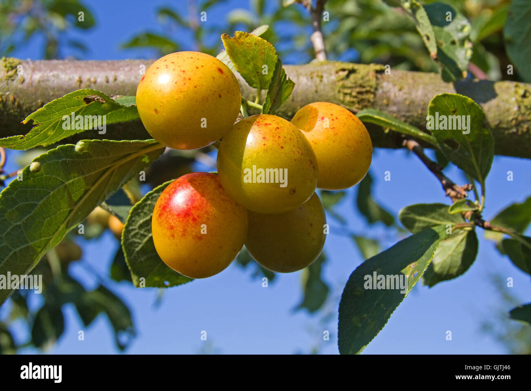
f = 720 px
The ripe mirabelle plum near (188, 99) measures 2.8 cm across.
Along its longest axis, the green leaf near (384, 300) measures 4.9 cm.
A grasp on the cluster of plum near (244, 169) requires a jaw opening of about 6.8 cm.
The estimated depth of the green leaf near (384, 300) from the camera is 21.9 cm.
Along the camera's viewing axis, the ripe mirabelle plum near (188, 99) is 19.3 cm out.
The estimated depth of the cluster of plum near (244, 169) from the camera is 19.5 cm.
